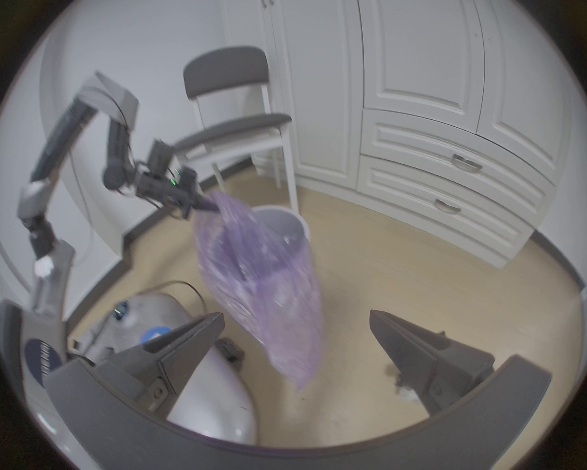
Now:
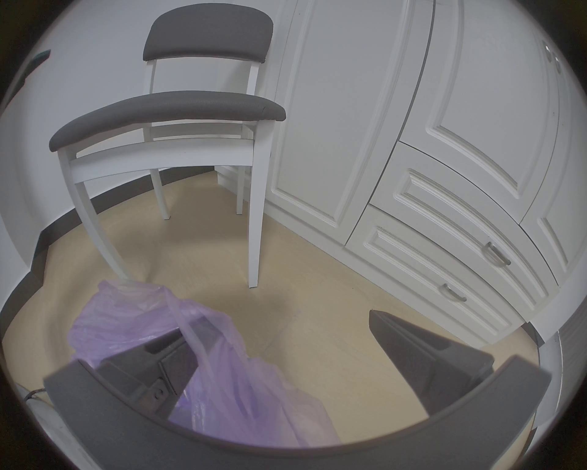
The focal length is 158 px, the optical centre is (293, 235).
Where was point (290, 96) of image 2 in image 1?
[292, 101]
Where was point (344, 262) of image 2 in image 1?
[360, 204]
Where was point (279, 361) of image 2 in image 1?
[318, 261]
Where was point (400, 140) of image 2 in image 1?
[364, 107]
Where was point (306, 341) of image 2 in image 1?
[335, 249]
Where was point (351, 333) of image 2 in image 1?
[368, 244]
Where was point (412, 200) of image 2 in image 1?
[386, 142]
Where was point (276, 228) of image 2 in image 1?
[308, 192]
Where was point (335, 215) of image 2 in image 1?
[343, 169]
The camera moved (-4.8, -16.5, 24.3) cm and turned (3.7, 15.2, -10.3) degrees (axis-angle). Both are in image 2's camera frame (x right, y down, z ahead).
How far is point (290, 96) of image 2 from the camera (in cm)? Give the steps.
Match in image 1: (292, 101)
Lens distortion: too large to triangulate
Depth by eye ≈ 39.3 cm
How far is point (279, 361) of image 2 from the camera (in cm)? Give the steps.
Match in image 1: (318, 261)
Lens distortion: too large to triangulate
Depth by eye ≈ 31.1 cm
